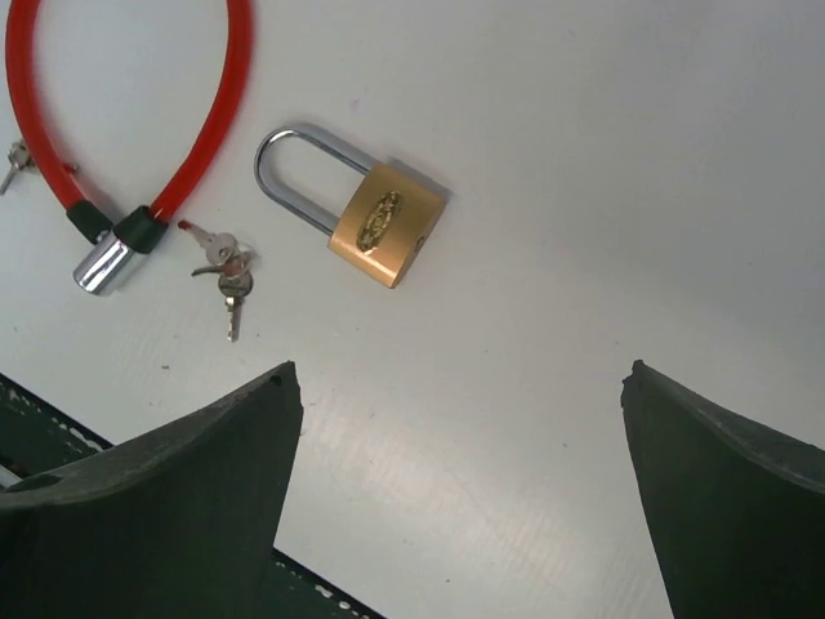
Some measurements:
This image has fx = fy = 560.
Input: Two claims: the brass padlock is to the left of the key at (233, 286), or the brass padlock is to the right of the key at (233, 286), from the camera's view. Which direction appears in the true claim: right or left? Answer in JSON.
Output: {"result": "right"}
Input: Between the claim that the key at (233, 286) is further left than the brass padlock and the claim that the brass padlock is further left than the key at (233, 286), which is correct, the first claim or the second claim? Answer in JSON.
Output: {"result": "the first claim"}
